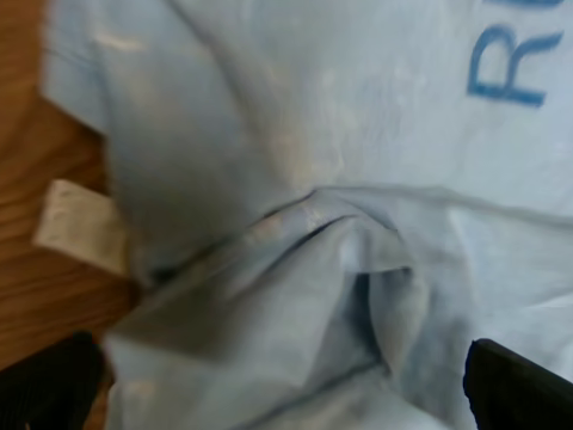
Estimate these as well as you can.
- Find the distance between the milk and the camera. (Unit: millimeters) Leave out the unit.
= not in view
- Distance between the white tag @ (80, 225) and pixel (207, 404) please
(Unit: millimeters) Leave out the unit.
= 82
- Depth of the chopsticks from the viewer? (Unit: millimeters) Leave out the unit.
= not in the image
